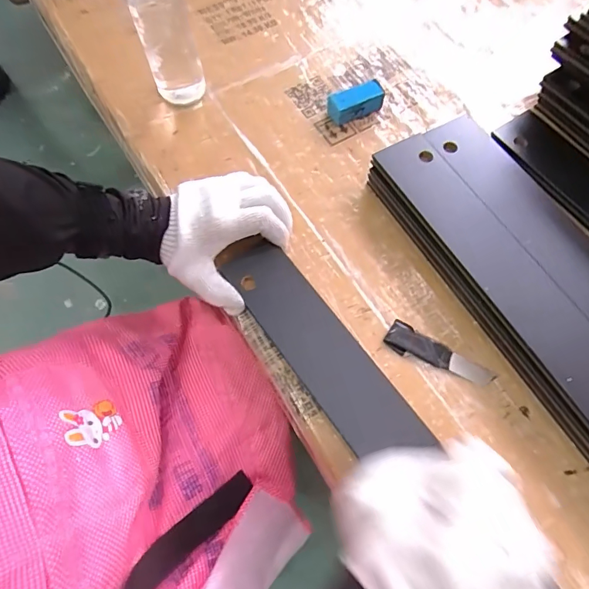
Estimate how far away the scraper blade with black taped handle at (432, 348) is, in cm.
40.0
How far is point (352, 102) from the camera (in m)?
0.485
